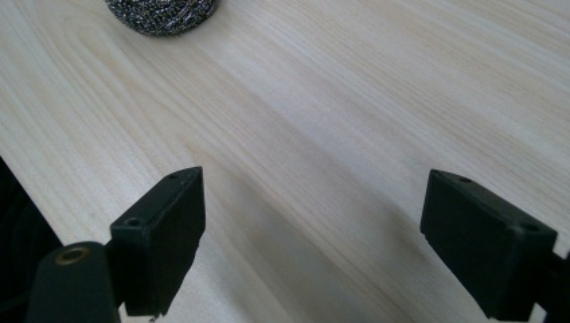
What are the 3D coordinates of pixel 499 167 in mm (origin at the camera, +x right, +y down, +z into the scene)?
(86, 3, 116)

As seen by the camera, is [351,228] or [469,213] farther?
[351,228]

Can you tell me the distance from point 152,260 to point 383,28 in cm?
14.0

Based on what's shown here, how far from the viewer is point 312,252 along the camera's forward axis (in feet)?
0.376

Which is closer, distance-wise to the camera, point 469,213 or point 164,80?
point 469,213

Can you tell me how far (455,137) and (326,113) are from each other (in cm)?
5.5

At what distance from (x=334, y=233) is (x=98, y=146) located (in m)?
0.116

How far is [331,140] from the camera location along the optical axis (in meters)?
0.127

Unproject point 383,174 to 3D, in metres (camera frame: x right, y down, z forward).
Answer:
(0.041, 0.005, 0.120)

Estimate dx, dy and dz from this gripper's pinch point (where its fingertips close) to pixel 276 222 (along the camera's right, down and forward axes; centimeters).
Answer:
(-1.2, 1.9, 0.7)

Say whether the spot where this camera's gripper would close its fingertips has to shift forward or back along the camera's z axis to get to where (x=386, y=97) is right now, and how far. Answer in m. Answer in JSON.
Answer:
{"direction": "forward", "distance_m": 0.018}

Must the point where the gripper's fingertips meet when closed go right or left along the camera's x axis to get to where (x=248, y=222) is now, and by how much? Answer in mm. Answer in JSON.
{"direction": "left", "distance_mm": 24}

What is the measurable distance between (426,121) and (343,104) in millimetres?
36

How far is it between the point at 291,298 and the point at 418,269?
4.9cm

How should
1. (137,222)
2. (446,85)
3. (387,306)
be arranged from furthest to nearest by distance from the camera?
(446,85), (387,306), (137,222)

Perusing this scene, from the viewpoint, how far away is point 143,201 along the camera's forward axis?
7.0 centimetres

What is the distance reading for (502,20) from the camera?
5.35 inches

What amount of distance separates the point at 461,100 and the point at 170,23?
0.141 metres

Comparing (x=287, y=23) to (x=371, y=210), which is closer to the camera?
(x=371, y=210)

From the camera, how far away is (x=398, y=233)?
0.372ft

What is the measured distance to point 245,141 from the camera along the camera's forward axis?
0.431 ft

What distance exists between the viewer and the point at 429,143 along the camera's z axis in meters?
0.122

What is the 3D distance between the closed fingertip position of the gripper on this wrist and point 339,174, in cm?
1.7

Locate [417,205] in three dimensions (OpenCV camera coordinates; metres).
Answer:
(0.053, 0.017, 0.115)

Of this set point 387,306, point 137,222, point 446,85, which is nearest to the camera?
point 137,222

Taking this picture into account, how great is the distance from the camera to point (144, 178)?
131 millimetres

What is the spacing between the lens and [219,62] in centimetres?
14.6
